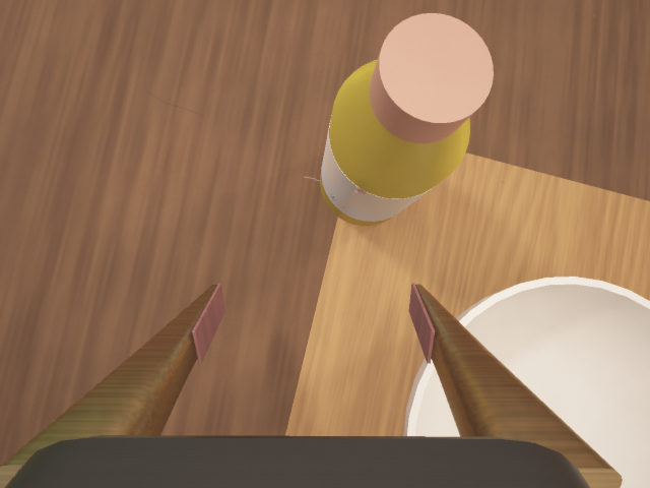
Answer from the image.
Tell me how far into the scene point (637, 223) sits, measured from the camera. Measure in mm.
Around 200 mm
How far away does the bottle at (404, 118) sit from the point where this was shot? Measure in mm.
Around 91 mm
Order point (393, 203) and the bowl at (564, 364) by distance to the camera: which is closest?
Point (393, 203)
farther from camera: point (595, 61) than point (27, 216)? Answer yes or no.
Yes
how far between the bottle at (404, 118) and the bowl at (564, 364)
Measure in mm.
Around 167 mm
Work out how far point (583, 403) is from the camera's viewpoint. Measure in mm.
Around 180 mm
